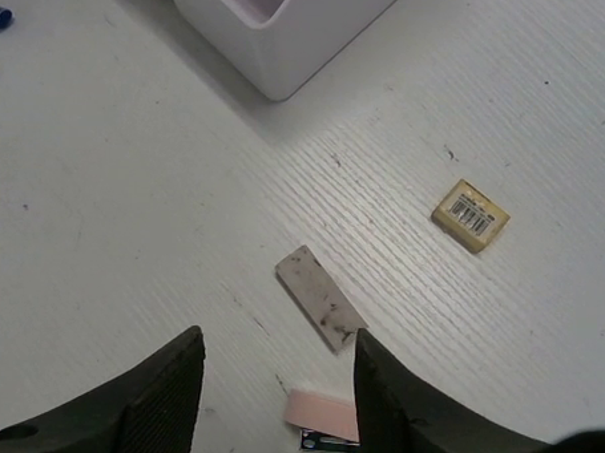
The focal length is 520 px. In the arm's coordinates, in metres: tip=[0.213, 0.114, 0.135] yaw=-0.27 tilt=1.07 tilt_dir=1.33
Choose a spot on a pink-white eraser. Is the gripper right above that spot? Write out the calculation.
Pink-white eraser: pixel (319, 412)
Where the gripper would land: (301, 356)
Error right in the image ≈ 0.010 m
Error up in the image ≈ -0.026 m
Image right, in the arm's axes = (cos(yaw), sin(yaw)) = (cos(-0.27), sin(-0.27)) = (0.964, -0.267)
Image up, in the arm's axes = (-sin(yaw), cos(yaw)) = (0.267, 0.964)
Move = error right × image right + error up × image up = 0.010 × (0.964, -0.267) + (-0.026) × (0.267, 0.964) = (0.003, -0.028) m
Goal = tip + move = (0.213, 0.114) + (0.003, -0.028) = (0.216, 0.086) m
Length of the move = √(0.003² + (-0.028)²) = 0.028 m
Lined up (within 0.02 m)? 0.028 ≥ 0.02, so no
